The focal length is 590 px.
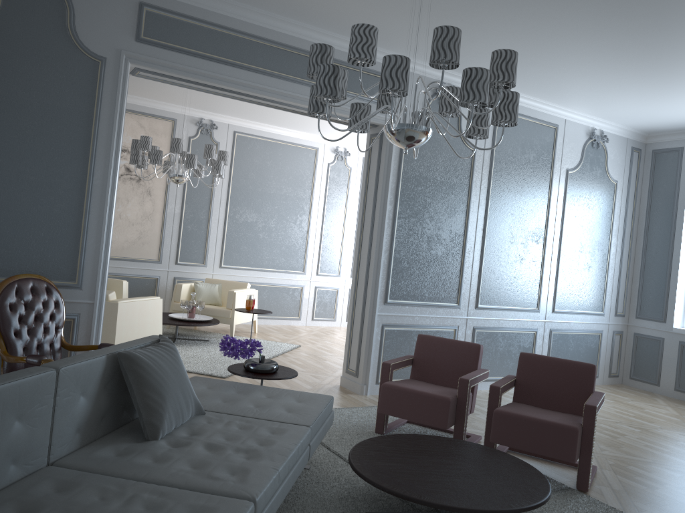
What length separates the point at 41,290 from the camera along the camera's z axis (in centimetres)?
336

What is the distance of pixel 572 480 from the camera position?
3304 millimetres

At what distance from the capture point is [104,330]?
4745 millimetres

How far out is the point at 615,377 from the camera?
643 cm

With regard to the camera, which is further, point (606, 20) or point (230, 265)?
point (230, 265)

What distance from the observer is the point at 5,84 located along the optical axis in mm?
3406

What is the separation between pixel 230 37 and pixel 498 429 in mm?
3048

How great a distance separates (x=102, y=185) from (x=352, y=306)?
2.22 meters

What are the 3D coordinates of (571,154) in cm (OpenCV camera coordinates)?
(228, -91, 591)

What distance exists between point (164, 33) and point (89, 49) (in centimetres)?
48

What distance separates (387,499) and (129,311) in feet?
9.72

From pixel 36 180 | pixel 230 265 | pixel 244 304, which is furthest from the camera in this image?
pixel 230 265

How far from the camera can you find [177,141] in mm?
5721

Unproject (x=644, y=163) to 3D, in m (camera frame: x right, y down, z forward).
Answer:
(3.32, -0.90, 6.52)

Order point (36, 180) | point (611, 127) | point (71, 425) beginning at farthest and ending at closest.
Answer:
point (611, 127)
point (36, 180)
point (71, 425)

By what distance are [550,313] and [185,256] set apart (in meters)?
4.49

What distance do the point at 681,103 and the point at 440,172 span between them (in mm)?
2242

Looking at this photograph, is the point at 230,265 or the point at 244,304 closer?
the point at 244,304

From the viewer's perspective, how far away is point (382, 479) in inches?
94.2

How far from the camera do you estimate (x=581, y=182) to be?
19.7ft

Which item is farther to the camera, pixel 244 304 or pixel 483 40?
pixel 244 304

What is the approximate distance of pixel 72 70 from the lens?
11.8 feet

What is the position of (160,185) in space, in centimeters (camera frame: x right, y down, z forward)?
(-228, -77, 745)
